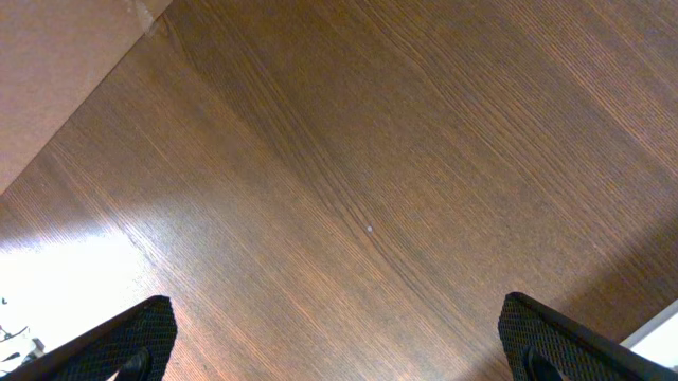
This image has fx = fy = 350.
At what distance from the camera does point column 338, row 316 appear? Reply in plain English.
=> The camera sees point column 338, row 316 at a depth of 380 mm.
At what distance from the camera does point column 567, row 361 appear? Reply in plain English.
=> The camera sees point column 567, row 361 at a depth of 70 mm.
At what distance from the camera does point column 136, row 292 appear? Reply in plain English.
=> The camera sees point column 136, row 292 at a depth of 408 mm.
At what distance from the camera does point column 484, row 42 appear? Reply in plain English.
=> The camera sees point column 484, row 42 at a depth of 356 mm.
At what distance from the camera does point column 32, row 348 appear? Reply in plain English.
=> The camera sees point column 32, row 348 at a depth of 426 mm.
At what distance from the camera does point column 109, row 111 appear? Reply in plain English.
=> The camera sees point column 109, row 111 at a depth of 407 mm.
